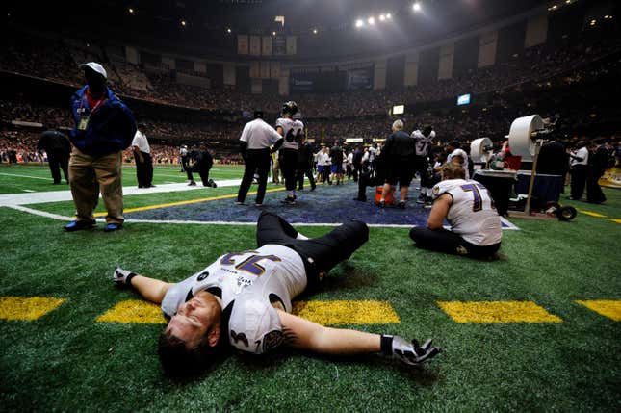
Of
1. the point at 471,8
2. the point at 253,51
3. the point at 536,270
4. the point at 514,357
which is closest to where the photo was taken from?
the point at 514,357

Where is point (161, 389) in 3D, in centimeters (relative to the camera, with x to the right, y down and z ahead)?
(-59, 72, 105)

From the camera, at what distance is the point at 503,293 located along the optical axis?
74.6 inches

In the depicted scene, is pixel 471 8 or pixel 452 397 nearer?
pixel 452 397

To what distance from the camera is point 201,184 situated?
909 centimetres

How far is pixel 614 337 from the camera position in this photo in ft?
4.63

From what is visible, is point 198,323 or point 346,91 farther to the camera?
point 346,91

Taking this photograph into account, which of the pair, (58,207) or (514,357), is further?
(58,207)

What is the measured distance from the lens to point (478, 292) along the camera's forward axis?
6.23 feet

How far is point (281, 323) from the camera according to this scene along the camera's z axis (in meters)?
1.22

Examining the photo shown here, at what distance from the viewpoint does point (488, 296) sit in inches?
72.7

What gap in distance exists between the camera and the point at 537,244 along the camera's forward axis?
3.19m

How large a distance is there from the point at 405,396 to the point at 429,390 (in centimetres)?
11

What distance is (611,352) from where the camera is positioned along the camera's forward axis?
1.29 metres

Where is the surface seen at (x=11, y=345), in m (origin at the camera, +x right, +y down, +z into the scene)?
(-1.39, 0.65, 1.24)

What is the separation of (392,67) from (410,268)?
4221 cm

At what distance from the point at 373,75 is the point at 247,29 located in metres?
20.1

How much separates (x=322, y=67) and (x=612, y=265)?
46.6 metres

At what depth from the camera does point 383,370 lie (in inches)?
46.3

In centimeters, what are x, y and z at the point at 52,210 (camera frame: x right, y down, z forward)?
(-392, 6, 405)

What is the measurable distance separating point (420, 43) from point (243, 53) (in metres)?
25.8

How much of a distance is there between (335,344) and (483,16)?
3784 cm

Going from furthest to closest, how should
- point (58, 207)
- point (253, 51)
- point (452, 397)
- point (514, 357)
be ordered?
point (253, 51) → point (58, 207) → point (514, 357) → point (452, 397)
